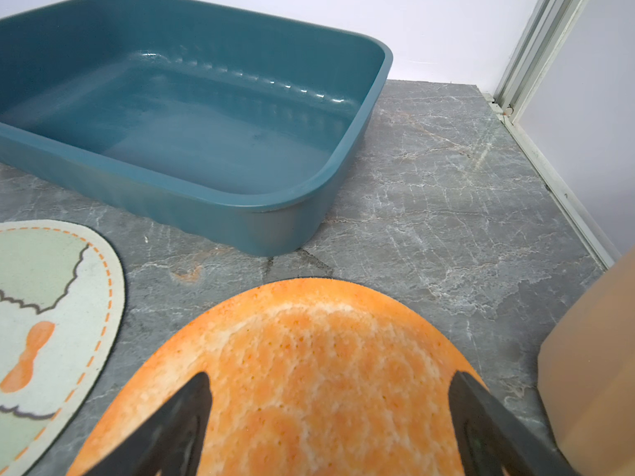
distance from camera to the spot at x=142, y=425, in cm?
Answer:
7.6 cm
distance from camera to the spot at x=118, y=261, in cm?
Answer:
20.0 cm
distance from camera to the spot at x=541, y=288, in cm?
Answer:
19.3 cm
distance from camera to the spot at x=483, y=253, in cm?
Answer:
21.1 cm
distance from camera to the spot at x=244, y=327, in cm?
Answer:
16.9 cm
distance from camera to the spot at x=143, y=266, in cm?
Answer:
19.9 cm
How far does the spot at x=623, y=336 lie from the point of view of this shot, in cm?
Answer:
11.1 cm
